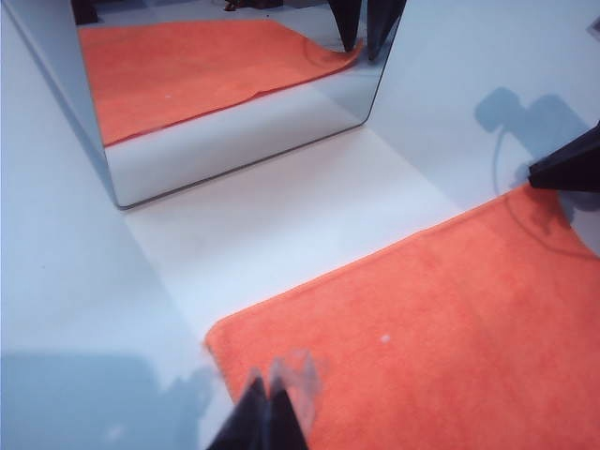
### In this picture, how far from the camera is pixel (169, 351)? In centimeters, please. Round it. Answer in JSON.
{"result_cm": 21}

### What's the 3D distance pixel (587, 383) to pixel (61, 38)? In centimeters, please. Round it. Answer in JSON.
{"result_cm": 34}

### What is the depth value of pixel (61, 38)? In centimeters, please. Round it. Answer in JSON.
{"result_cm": 17}

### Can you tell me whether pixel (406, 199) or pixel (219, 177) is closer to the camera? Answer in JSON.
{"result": "pixel (219, 177)"}

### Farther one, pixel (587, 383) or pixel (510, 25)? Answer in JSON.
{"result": "pixel (510, 25)"}

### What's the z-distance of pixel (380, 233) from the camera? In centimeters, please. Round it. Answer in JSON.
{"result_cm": 29}

